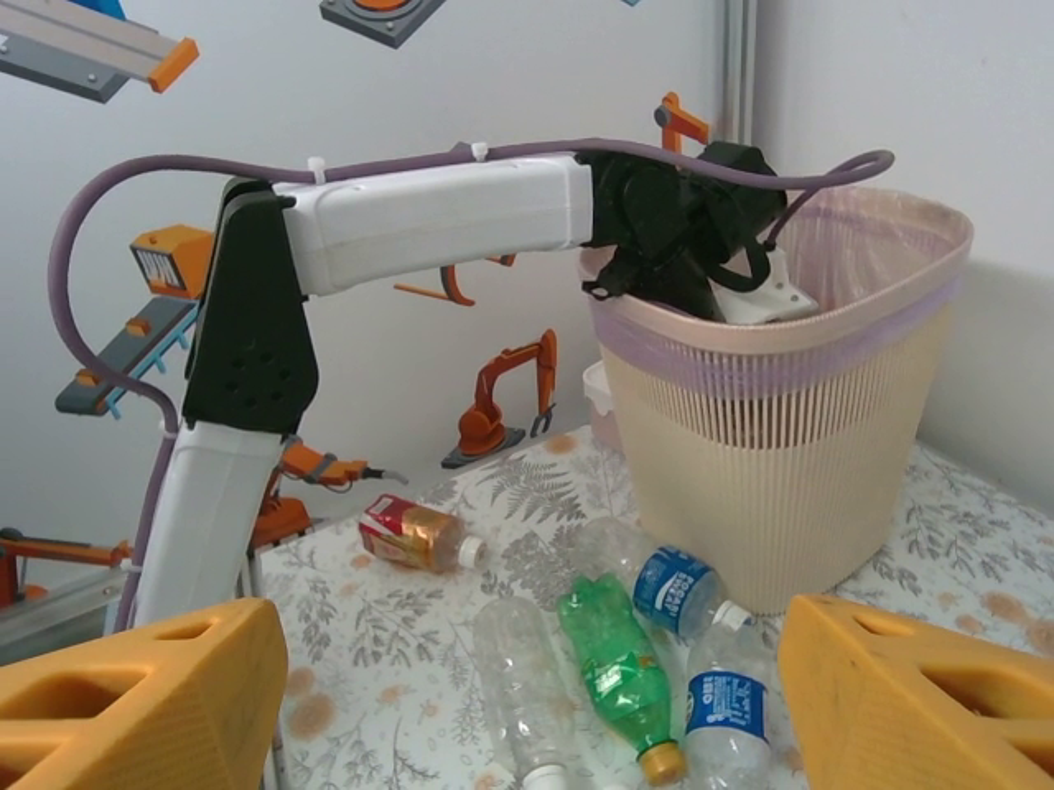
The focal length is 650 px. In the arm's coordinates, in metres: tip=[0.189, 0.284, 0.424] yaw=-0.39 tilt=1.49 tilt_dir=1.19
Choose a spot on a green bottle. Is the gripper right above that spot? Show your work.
Green bottle: at (628, 683)
Where the gripper would land: below the picture
Gap right in the picture ~ 0.028 m
Gap up in the picture ~ 0.236 m
Picture right, in the arm's axes = (cos(yaw), sin(yaw)) = (cos(-0.39), sin(-0.39)) = (0.925, -0.380)
Picture up, in the arm's axes = (-sin(yaw), cos(yaw)) = (0.380, 0.925)
Move = gap right * picture right + gap up * picture up = 0.028 * (0.925, -0.380) + 0.236 * (0.380, 0.925) = (0.116, 0.208) m
Goal = tip + move = (0.189, 0.284) + (0.116, 0.208) = (0.305, 0.492) m
Distance to move = sqrt(0.116**2 + 0.208**2) = 0.238 m
Lined up (within 0.02 m)? 0.238 >= 0.02, so no
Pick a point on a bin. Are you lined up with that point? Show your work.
Bin: at (766, 435)
Where the gripper would land: below the picture
Gap right in the picture ~ 0.140 m
Gap up in the picture ~ 0.305 m
Picture right, in the arm's axes = (cos(yaw), sin(yaw)) = (cos(-0.39), sin(-0.39)) = (0.925, -0.380)
Picture up, in the arm's axes = (-sin(yaw), cos(yaw)) = (0.380, 0.925)
Move = gap right * picture right + gap up * picture up = 0.140 * (0.925, -0.380) + 0.305 * (0.380, 0.925) = (0.245, 0.229) m
Goal = tip + move = (0.189, 0.284) + (0.245, 0.229) = (0.434, 0.513) m
Distance to move = sqrt(0.245**2 + 0.229**2) = 0.335 m
Lined up (within 0.02 m)? 0.335 >= 0.02, so no
